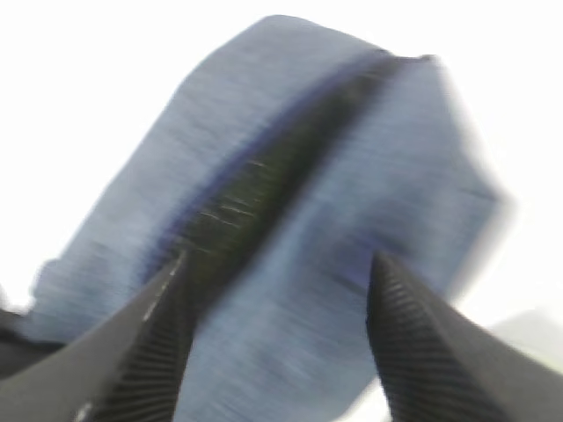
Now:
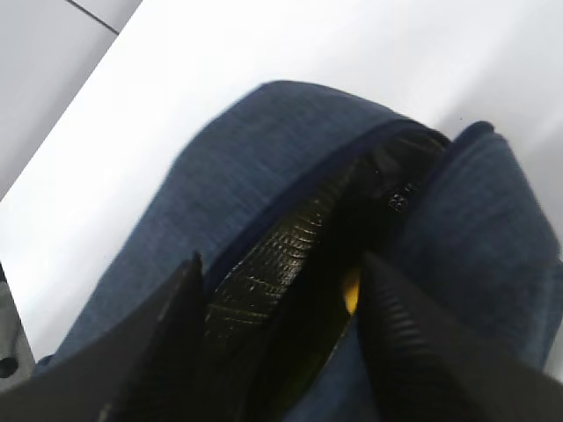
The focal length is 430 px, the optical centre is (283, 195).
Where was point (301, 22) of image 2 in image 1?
out of view
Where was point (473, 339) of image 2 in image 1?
on the gripper
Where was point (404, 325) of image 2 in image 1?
on the gripper
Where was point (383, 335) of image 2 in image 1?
on the gripper
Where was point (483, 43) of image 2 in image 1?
out of view
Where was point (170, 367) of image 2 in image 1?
on the gripper
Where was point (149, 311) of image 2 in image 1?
on the gripper
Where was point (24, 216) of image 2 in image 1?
out of view
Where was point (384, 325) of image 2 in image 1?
on the gripper
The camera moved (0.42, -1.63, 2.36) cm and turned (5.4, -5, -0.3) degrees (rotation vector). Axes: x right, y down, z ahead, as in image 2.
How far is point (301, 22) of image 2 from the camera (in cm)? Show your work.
Match in image 1: out of view, so can't triangulate
Depth by eye ≈ 40.8 cm
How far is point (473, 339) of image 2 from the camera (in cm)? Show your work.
Match in image 1: it moves with the camera, so can't triangulate
Depth by eye ≈ 7.8 cm
